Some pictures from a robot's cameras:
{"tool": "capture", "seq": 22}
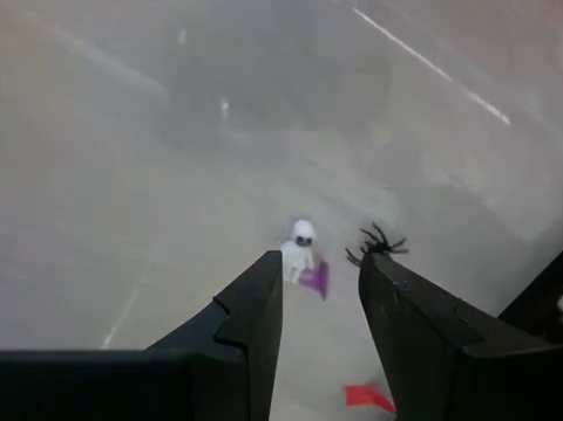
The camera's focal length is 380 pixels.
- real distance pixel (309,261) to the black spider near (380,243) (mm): 39
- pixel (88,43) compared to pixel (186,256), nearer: pixel (88,43)
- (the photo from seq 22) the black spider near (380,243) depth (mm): 204
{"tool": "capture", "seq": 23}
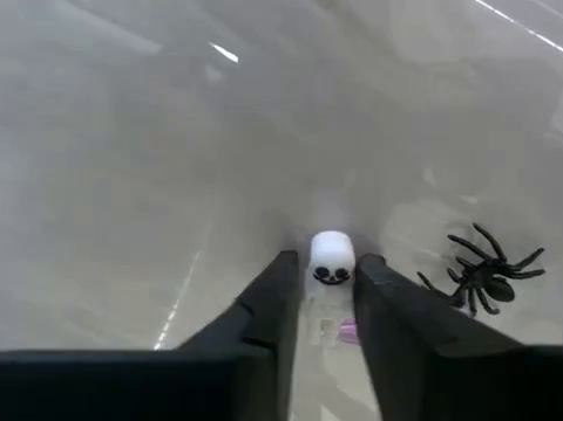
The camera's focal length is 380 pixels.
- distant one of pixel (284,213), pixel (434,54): pixel (284,213)
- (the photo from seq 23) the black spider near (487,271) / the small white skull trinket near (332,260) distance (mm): 42
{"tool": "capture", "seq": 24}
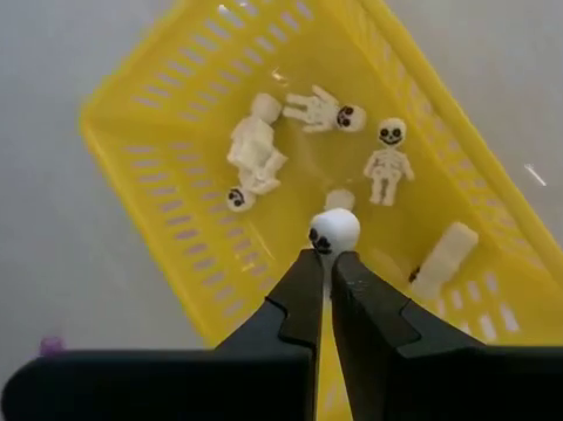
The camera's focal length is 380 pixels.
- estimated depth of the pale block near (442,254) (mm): 142
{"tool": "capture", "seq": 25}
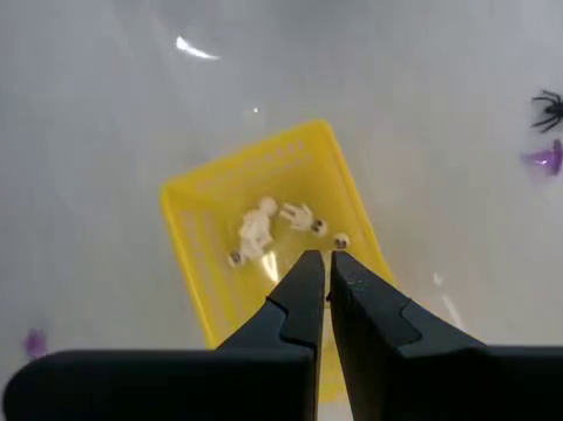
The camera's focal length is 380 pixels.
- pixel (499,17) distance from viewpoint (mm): 257
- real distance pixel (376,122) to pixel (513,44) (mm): 107
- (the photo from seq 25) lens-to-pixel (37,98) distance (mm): 323
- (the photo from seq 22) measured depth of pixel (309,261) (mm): 208
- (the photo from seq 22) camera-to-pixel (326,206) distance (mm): 193
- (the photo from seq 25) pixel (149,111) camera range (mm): 302
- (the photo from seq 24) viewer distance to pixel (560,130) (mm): 135
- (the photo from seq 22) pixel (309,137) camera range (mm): 178
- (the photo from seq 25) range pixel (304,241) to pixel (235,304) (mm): 63
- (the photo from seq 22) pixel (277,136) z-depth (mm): 177
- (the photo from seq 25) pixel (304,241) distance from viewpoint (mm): 265
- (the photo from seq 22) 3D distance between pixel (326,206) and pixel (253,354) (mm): 137
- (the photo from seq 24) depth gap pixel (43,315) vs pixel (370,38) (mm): 130
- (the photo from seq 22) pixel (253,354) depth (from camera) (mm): 61
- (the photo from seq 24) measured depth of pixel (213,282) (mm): 151
